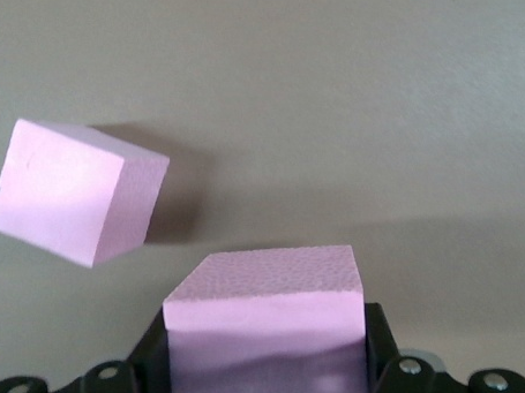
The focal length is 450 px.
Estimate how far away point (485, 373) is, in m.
0.107
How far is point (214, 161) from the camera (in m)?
0.283
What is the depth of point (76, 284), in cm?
29.2
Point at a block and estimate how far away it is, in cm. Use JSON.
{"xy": [80, 189], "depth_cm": 22.7}
